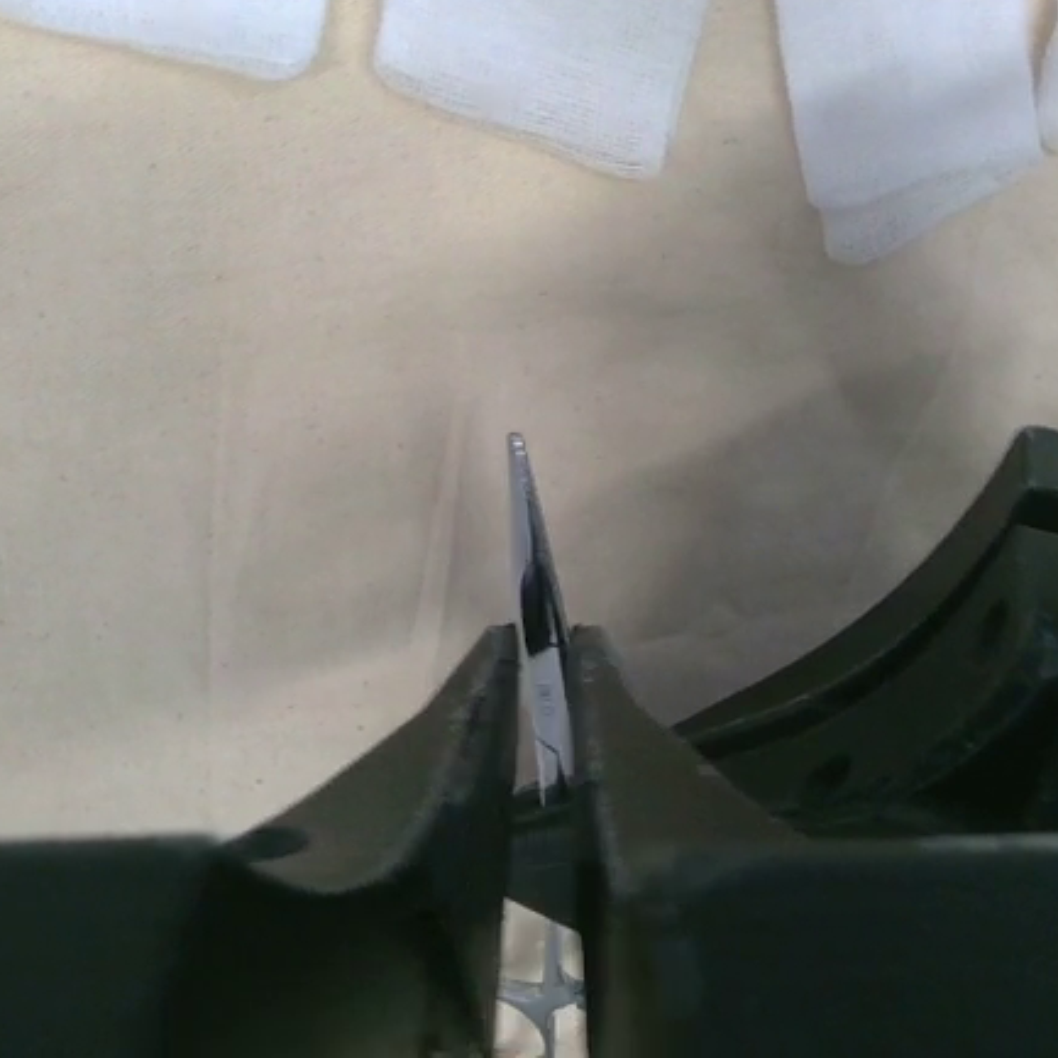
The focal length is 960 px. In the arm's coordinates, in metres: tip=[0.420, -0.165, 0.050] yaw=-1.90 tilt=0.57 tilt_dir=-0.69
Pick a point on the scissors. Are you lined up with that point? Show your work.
Scissors: pixel (543, 998)
Going straight down, the gripper lands at: (517, 561)
Offset right in the picture ≈ 0.004 m
Offset up in the picture ≈ -0.107 m
Picture right, in the arm's axes = (cos(yaw), sin(yaw)) = (cos(-1.90), sin(-1.90)) = (-0.323, -0.946)
Picture up, in the arm's axes = (-sin(yaw), cos(yaw)) = (0.946, -0.323)
Move = offset right × picture right + offset up × picture up = 0.004 × (-0.323, -0.946) + (-0.107) × (0.946, -0.323) = (-0.103, 0.031) m
Goal = tip + move = (0.420, -0.165) + (-0.103, 0.031) = (0.317, -0.134) m
Length of the move = √((-0.103)² + 0.031²) = 0.108 m
Lined up (within 0.02 m)? 0.108 ≥ 0.02, so no
